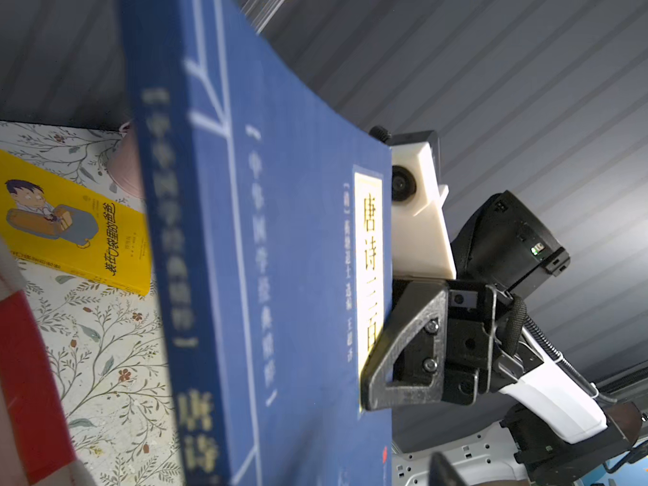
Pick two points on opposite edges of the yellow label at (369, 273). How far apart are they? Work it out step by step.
Real size ~ 6.5 cm
Opposite edges: (368, 175), (371, 349)
Apparent size = sqrt((371 - 368)**2 + (349 - 175)**2) = 174 px
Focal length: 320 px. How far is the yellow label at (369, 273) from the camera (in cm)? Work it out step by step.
Depth = focal length * real size / apparent size = 320 * 6.5 / 174 = 12.0 cm
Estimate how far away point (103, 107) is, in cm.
59.3
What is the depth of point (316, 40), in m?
0.632
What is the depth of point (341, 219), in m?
0.098
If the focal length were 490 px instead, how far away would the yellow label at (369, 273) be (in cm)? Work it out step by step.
Depth = focal length * real size / apparent size = 490 * 6.5 / 174 = 18.3 cm
